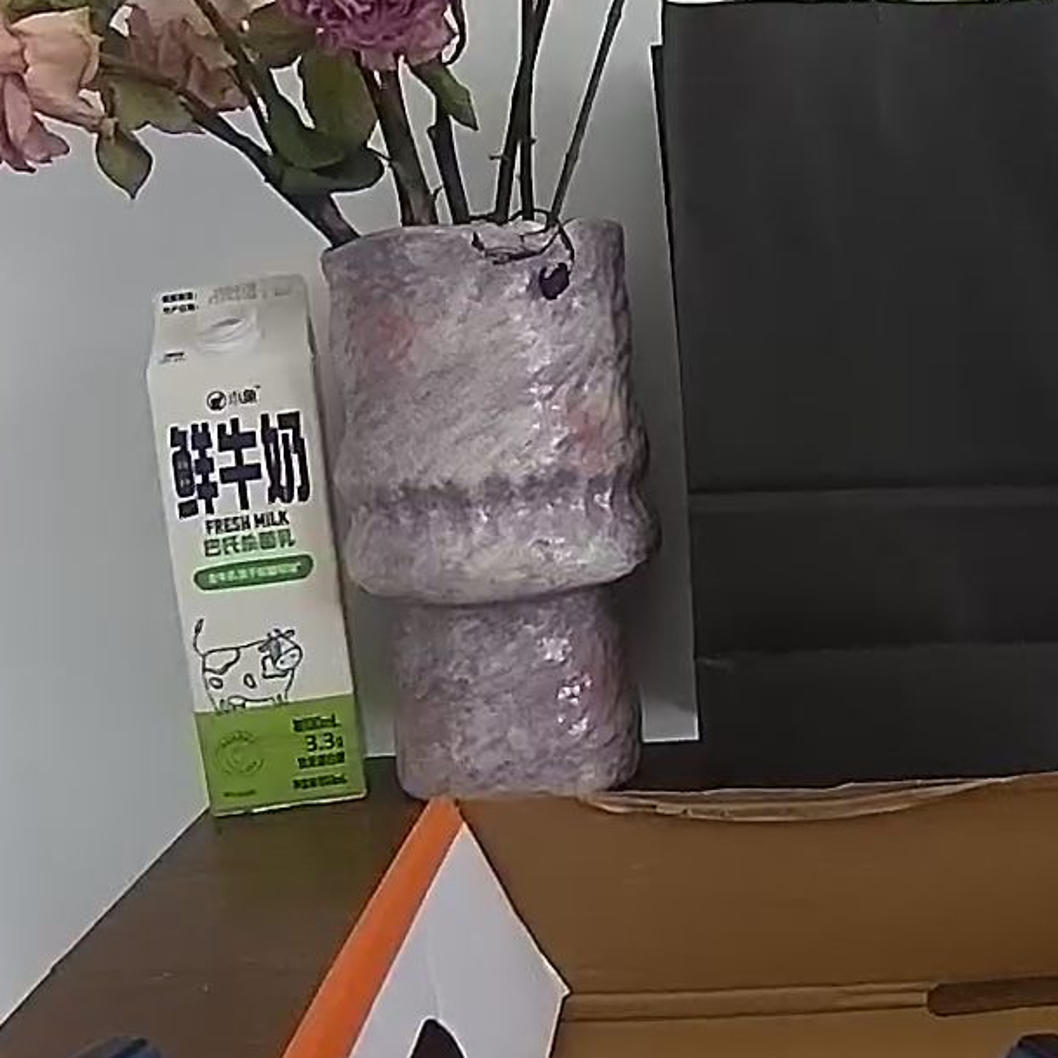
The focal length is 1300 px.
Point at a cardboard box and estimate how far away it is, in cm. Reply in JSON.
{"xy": [735, 956], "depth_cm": 36.3}
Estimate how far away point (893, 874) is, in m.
0.35
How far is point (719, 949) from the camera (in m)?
0.36
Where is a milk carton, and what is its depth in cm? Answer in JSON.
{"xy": [232, 359], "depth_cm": 52.0}
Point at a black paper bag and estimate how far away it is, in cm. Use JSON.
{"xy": [987, 272], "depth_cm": 46.6}
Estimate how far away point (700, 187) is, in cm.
47.1
